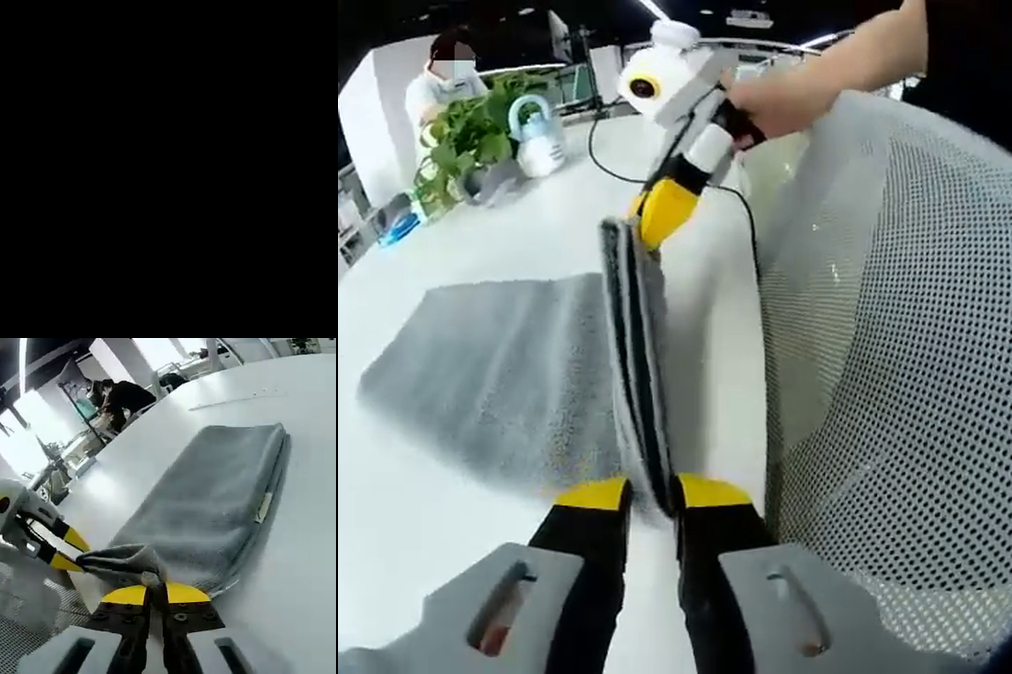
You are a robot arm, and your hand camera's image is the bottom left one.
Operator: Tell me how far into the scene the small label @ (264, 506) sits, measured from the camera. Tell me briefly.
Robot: Looks like 18.5 cm.
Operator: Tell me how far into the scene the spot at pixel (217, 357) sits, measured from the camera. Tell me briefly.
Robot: Looks like 167.5 cm.
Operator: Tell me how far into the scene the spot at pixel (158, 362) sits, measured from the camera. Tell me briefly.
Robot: Looks like 417.0 cm.
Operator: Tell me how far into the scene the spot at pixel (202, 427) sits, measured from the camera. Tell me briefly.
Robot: Looks like 42.1 cm.
